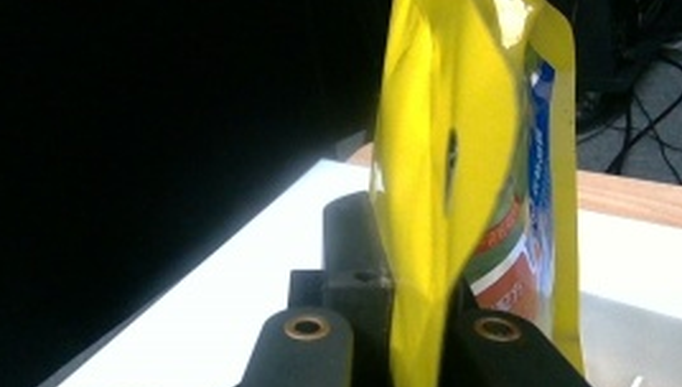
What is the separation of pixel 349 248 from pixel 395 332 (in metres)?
0.017

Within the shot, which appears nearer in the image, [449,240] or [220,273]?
[449,240]

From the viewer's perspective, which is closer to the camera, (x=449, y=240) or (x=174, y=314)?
(x=449, y=240)

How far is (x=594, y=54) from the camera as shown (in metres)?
1.584

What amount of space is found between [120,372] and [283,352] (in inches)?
15.57

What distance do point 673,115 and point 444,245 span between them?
69.16 inches

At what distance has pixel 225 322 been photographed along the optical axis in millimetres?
421

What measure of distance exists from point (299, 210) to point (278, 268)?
79 mm

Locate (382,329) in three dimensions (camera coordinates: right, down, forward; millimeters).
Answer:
(6, 20, 81)

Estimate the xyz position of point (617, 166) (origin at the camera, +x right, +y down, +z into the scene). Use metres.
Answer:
(0.713, -0.068, 1.468)

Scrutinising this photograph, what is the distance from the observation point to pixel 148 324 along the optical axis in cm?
44.7

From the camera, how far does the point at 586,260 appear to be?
359 millimetres

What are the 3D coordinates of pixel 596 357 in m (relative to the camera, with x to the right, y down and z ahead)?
(0.106, 0.068, 0.231)

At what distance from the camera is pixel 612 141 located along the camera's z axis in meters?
1.563

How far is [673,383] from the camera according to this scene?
8.30 inches

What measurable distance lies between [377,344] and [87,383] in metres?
0.407

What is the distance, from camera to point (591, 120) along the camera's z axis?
1.675 meters

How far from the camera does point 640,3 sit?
168.8cm

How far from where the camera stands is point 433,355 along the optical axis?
7.3 cm

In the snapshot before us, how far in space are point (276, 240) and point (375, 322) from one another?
1.353 feet
